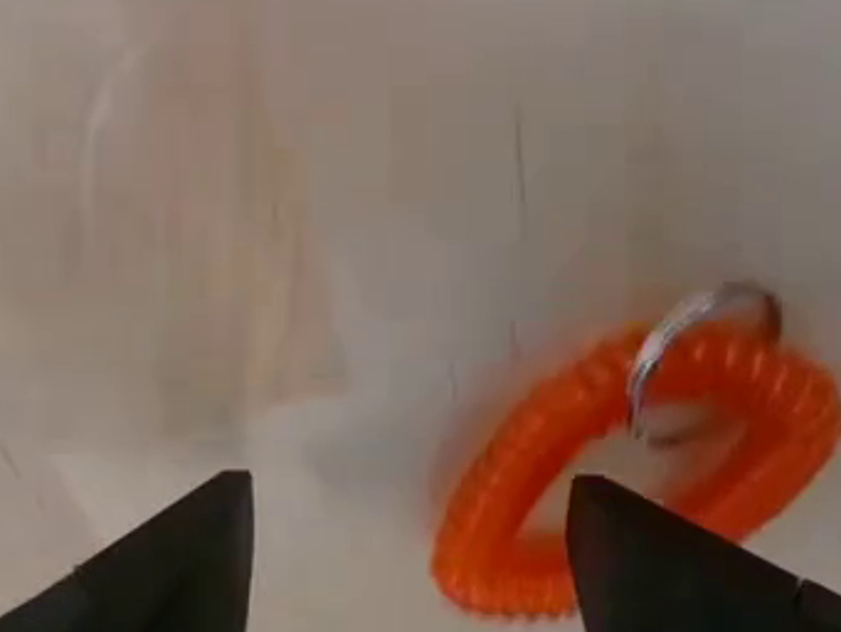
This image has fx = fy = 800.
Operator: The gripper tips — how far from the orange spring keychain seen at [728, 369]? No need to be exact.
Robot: ~5cm
